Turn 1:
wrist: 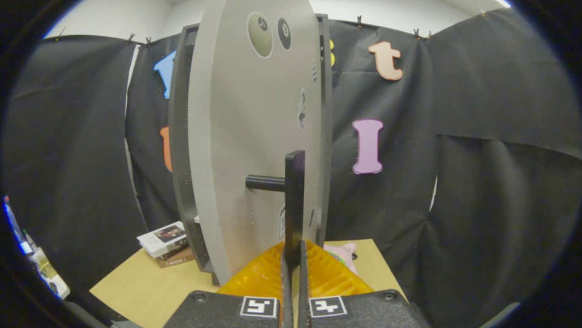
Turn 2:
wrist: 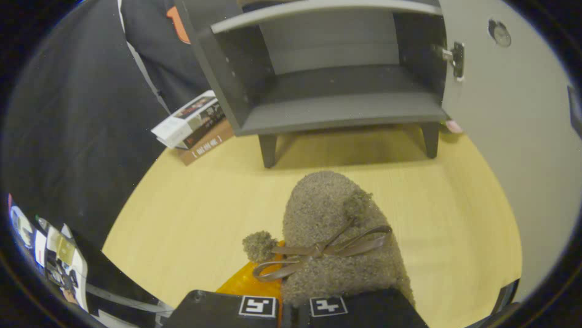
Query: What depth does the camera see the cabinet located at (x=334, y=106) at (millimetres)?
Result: 325 millimeters.
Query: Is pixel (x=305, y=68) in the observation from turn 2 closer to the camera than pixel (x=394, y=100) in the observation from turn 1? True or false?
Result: True.
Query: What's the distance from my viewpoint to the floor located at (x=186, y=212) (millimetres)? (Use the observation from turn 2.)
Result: 386 millimeters.
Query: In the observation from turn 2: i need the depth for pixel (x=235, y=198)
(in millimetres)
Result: 393 millimeters.
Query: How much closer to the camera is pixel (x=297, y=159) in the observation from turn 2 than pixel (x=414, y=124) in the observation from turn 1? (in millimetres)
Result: 367 millimeters.
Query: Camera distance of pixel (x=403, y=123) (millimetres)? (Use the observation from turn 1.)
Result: 830 millimeters.
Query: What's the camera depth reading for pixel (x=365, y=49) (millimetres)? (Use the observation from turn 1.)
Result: 800 millimeters.
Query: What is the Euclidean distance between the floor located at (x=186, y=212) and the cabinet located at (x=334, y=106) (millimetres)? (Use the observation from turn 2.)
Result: 395 millimeters.
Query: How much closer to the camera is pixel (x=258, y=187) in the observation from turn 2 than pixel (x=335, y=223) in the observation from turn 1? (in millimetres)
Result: 551 millimeters.
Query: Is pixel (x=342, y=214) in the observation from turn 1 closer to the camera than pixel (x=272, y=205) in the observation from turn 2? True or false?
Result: False.
